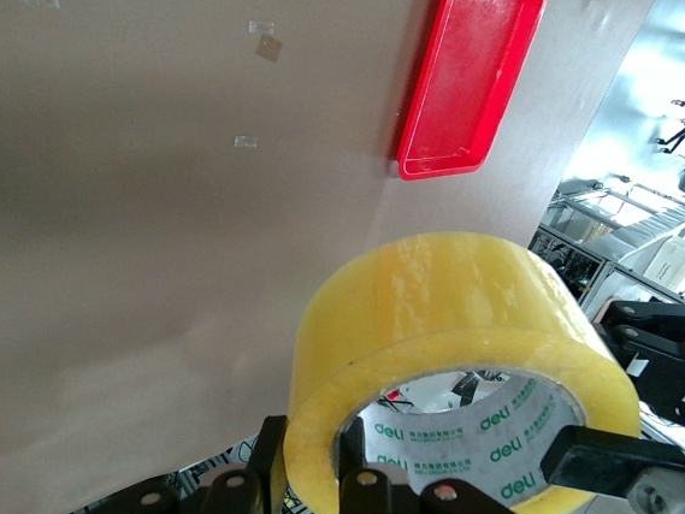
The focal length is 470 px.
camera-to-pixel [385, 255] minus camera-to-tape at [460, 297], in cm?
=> From the viewpoint, pixel [385, 255] is farther than the tape at [460, 297] by approximately 2.1 centimetres.
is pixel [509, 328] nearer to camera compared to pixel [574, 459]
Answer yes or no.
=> yes
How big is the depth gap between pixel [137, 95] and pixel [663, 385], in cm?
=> The extra depth of pixel [137, 95] over pixel [663, 385] is 24.5 centimetres.
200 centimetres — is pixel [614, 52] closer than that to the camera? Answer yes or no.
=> yes
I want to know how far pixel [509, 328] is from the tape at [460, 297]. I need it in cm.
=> The distance from pixel [509, 328] to the tape at [460, 297] is 1.4 centimetres.
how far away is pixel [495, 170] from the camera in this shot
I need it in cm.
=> The camera's distance to pixel [495, 170] comes out to 107.5 centimetres.
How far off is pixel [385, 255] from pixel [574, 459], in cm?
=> A straight line from pixel [574, 459] to pixel [385, 255] would be 8.5 centimetres long.
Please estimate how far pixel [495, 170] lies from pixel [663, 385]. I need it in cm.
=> From pixel [495, 170] to pixel [663, 385] it is 90.3 centimetres.
